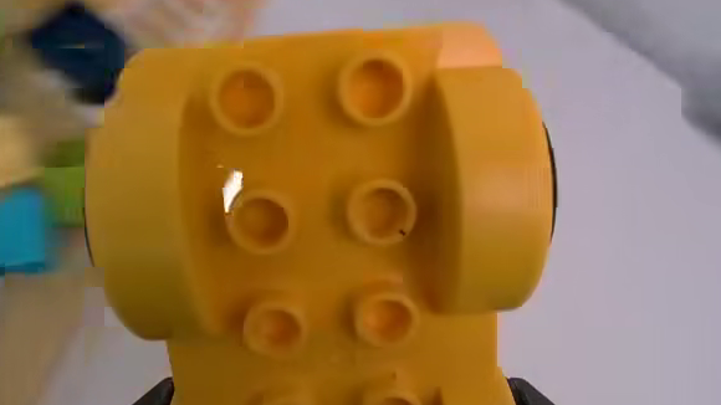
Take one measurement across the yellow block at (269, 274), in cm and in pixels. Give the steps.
Physical size ~ 5.8 cm
Edges: (101, 274), (540, 274)
Apparent size = 540 - 101 = 439 px
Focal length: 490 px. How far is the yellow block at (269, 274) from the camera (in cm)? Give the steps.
Distance = focal length * physical size / apparent size = 490 * 5.8 / 439 = 6.5 cm
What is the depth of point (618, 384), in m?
0.314
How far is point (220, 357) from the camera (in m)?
0.072
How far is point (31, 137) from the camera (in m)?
0.221
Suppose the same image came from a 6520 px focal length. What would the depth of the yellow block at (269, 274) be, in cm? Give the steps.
Distance = focal length * physical size / apparent size = 6520 * 5.8 / 439 = 86.1 cm
